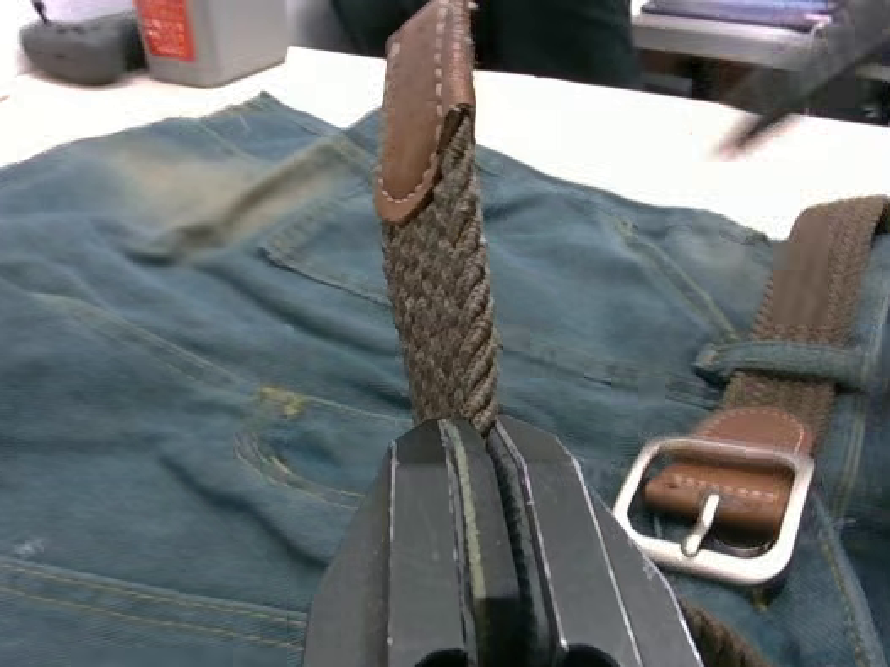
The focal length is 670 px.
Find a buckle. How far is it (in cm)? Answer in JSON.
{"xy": [759, 569], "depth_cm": 14.9}
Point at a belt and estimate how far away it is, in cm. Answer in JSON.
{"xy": [737, 480], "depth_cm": 17.7}
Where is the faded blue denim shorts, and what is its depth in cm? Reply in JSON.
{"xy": [157, 404], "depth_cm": 22.1}
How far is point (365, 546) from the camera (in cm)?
6.6
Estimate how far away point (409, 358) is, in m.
0.111
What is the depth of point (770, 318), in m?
0.257
